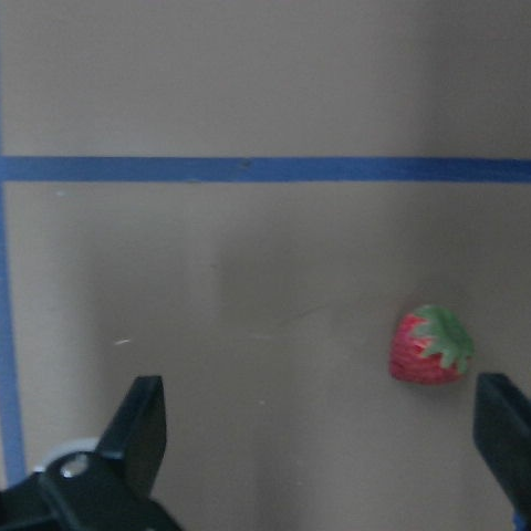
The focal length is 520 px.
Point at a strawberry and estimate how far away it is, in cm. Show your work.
Pixel: (433, 347)
Edges: (393, 339), (472, 351)
Span in the image = √((472 − 393)² + (351 − 339)²) = 80 px
True span ≈ 3.1 cm
Distance from the camera = focal length × true span / span in the image = 520 × 3.1 / 80 = 20.1 cm
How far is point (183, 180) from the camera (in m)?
0.206
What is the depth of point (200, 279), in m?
0.216
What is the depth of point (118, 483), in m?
0.094
